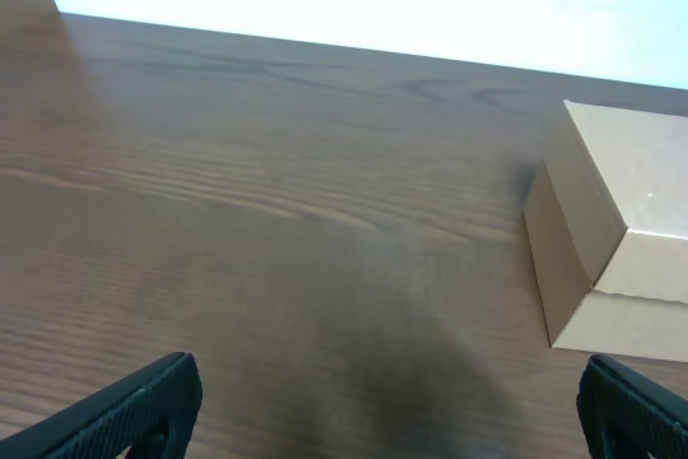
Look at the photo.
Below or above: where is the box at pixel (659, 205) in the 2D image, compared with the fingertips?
In the 2D image, the box at pixel (659, 205) is above the fingertips.
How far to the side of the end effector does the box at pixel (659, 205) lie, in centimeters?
13.3 centimeters to the right, approximately.
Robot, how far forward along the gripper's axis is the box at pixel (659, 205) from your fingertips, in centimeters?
Roughly 11.4 centimeters.
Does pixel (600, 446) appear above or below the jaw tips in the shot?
In the shot, pixel (600, 446) is below the jaw tips.
